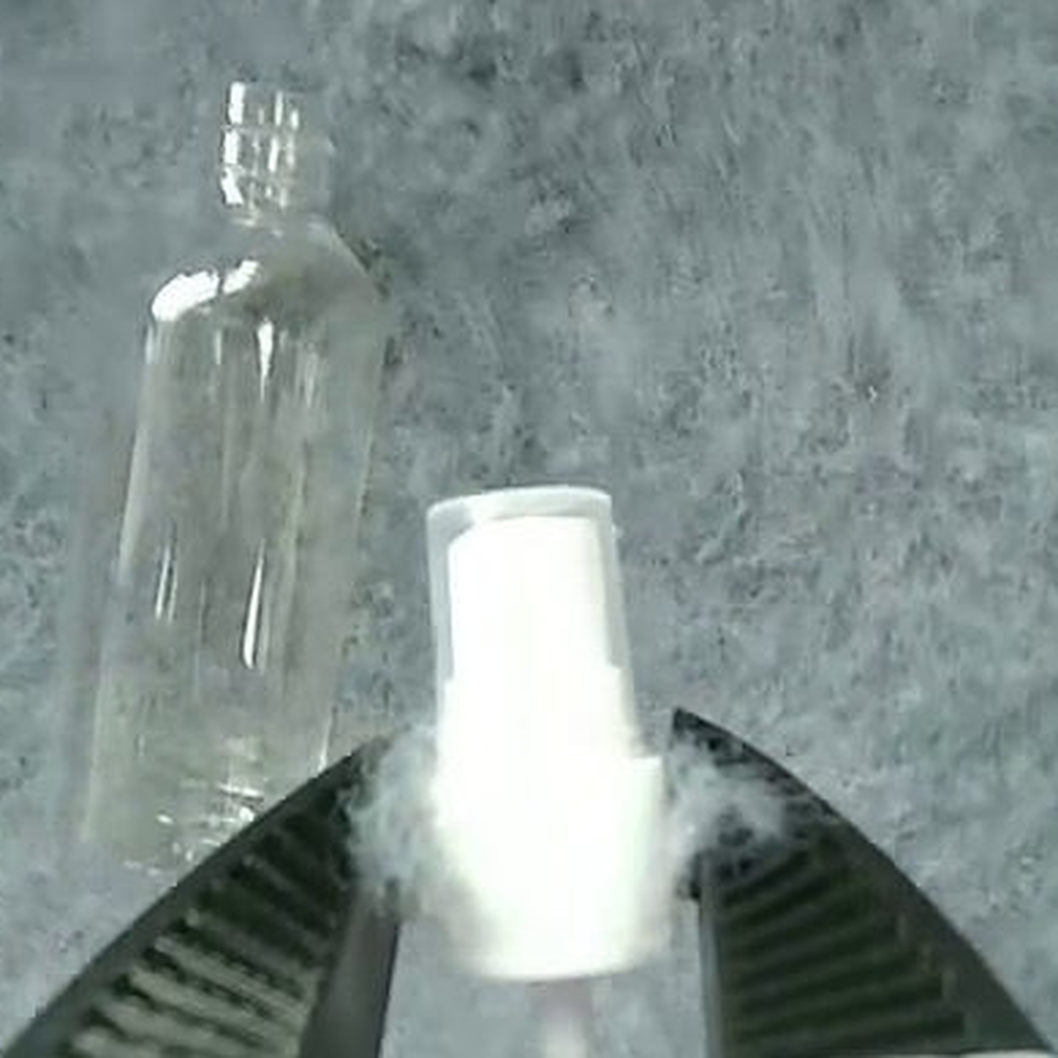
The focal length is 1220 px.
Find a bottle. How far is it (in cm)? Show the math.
Position in the image: (227, 507)
Endpoints: (170, 866), (284, 93)
Size in the image = √((284 - 170)² + (866 - 93)²) = 781 px
Real size ≈ 13.2 cm
Distance from the camera = focal length × real size / size in the image = 1220 × 13.2 / 781 = 20.6 cm
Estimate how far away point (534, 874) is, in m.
0.102
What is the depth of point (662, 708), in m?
0.201
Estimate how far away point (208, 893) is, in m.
0.104
